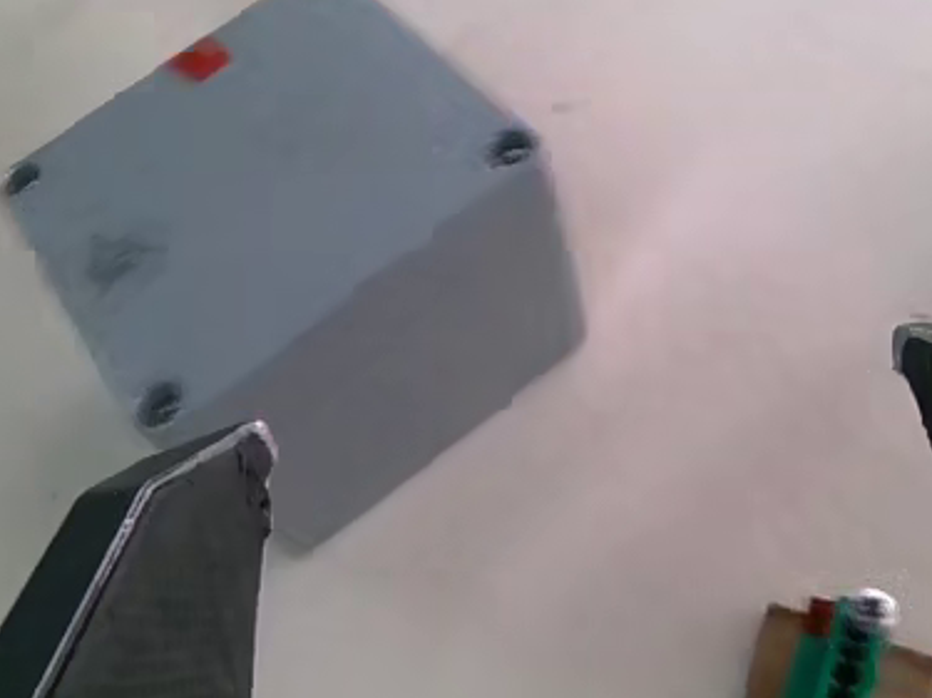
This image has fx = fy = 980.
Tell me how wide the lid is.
~7.3 cm.
